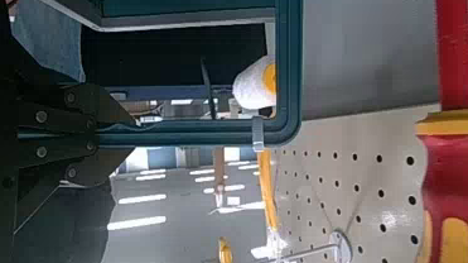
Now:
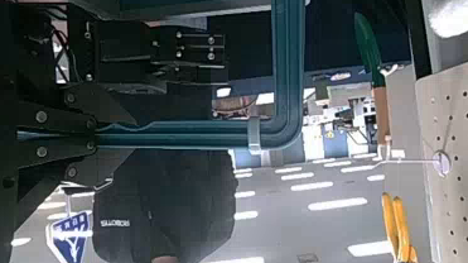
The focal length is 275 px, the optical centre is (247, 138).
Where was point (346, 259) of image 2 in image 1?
[249, 262]
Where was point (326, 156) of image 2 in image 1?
[241, 158]
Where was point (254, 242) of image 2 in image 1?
[159, 249]
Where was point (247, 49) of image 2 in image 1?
[148, 54]
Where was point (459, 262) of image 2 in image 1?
out of view
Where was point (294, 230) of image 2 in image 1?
[202, 235]
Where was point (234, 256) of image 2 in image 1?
out of view
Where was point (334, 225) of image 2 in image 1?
[242, 228]
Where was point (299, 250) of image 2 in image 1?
[206, 255]
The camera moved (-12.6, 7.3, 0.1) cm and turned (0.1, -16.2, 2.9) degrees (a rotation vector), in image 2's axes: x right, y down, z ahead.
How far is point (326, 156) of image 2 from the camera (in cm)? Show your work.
Same point in image 1: (241, 158)
Lens distortion: small
With the camera's turn undone = (241, 158) rotated by (-0.1, 16.2, -2.9) degrees = (321, 157)
Parallax in x = 321 − 326 = -5 px, too small to triangulate
Depth ≈ 559.6 cm
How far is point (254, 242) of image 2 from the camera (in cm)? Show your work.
Same point in image 1: (159, 249)
Lens distortion: small
With the camera's turn undone = (159, 249) rotated by (-0.1, 16.2, -2.9) degrees = (245, 247)
Parallax in x = 245 − 254 = -9 px, too small to triangulate
Depth ≈ 365.9 cm
